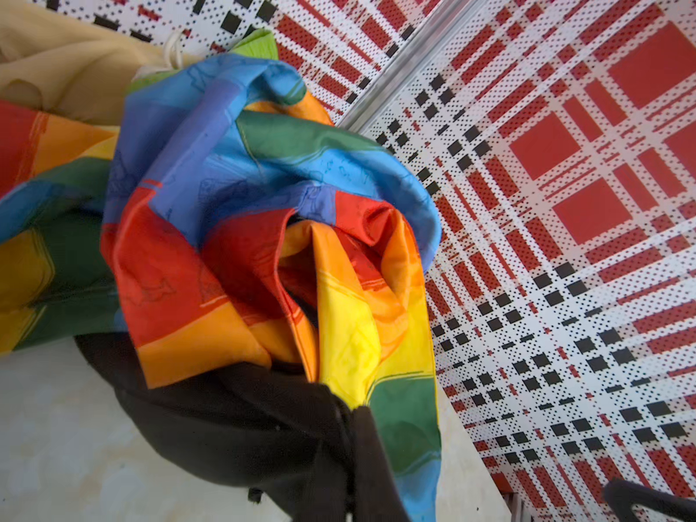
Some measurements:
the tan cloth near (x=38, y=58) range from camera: 9.5 in
